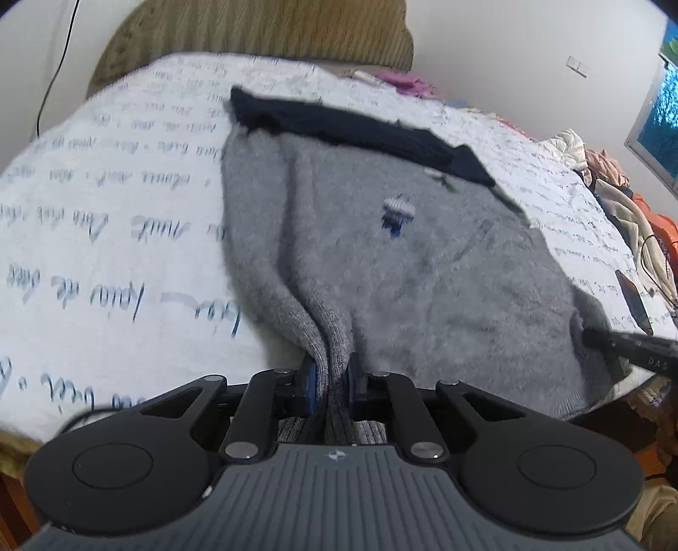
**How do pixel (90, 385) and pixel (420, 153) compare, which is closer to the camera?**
Pixel (90, 385)

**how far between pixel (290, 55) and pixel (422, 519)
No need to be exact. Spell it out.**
One hundred forty-five centimetres

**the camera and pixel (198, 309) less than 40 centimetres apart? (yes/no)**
Yes

